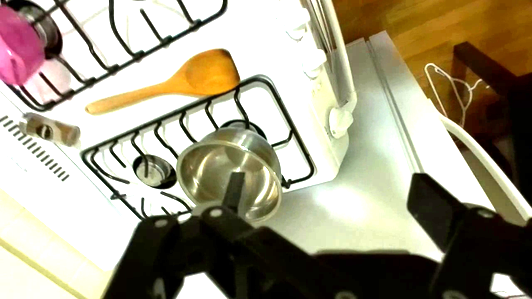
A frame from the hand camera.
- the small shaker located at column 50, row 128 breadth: 4 cm
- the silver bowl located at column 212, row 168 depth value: 54 cm
